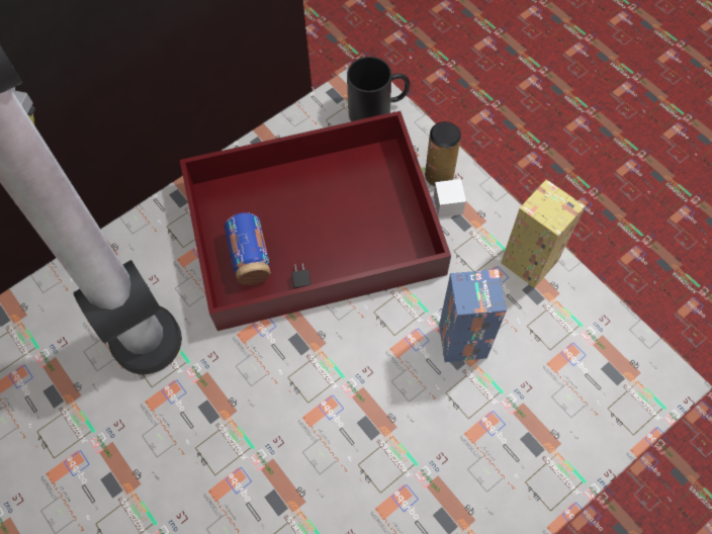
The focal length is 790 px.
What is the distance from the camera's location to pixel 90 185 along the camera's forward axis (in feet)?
5.408

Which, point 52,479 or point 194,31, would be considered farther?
point 194,31

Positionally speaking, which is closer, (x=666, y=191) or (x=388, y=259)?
(x=388, y=259)

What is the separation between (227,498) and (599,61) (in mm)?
2137

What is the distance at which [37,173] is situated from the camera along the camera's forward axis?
88.6cm

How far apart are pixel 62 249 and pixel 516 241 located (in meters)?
0.685

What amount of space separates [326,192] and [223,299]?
270 millimetres

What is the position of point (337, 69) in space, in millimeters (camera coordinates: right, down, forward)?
(-65, -687, 2736)

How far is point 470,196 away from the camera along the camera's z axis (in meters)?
1.418

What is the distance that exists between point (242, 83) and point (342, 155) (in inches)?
16.06

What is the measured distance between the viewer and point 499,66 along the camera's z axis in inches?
107.51

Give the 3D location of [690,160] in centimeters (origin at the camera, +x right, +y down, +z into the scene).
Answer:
(108.0, -34.5, 255.3)

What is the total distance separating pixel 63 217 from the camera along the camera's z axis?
947 mm

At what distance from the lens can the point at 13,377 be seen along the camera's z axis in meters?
1.284

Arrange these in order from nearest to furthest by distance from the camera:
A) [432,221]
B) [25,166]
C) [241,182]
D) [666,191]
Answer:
[25,166] < [432,221] < [241,182] < [666,191]

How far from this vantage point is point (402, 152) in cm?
144.9

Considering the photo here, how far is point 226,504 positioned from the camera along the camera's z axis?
3.913 feet
